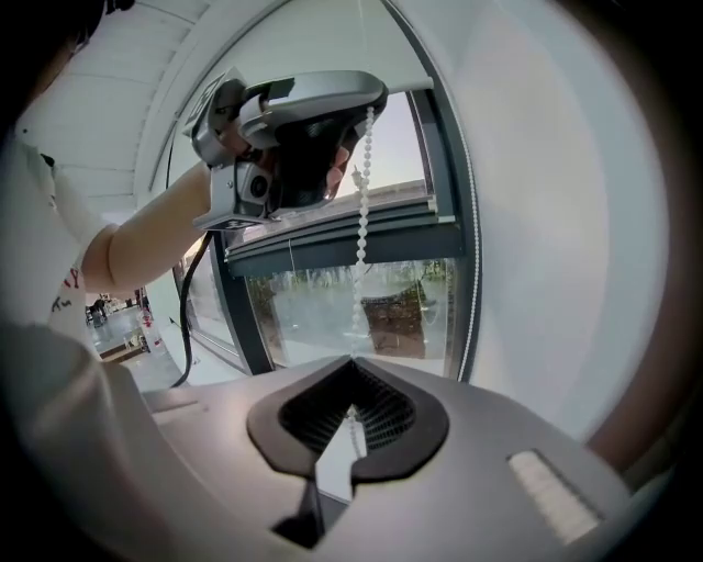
What's the range from the camera to the spot at pixel column 471, row 214?
~0.262 meters
how much farther is the spot at pixel column 221, row 348 compared to the spot at pixel column 466, row 374
~0.774 meters
How far is the spot at pixel column 420, row 250 from me, looking through this camera?
~0.345 meters
Calculate the distance from the spot at pixel column 420, row 250 to the spot at pixel column 471, row 214.
~0.127 meters
What depth does the camera see the spot at pixel column 264, row 188 at?
~0.120 meters
Relative to the camera, is the spot at pixel column 434, row 189 nearer than the spot at pixel column 274, row 210? Yes or no?
no
How far is the spot at pixel column 434, row 189 located from the spot at pixel column 221, row 348?
~1.728 meters
What's the as-the-crow-flies distance from the spot at pixel column 274, row 210 to the spot at pixel column 466, row 374?
~0.506 meters
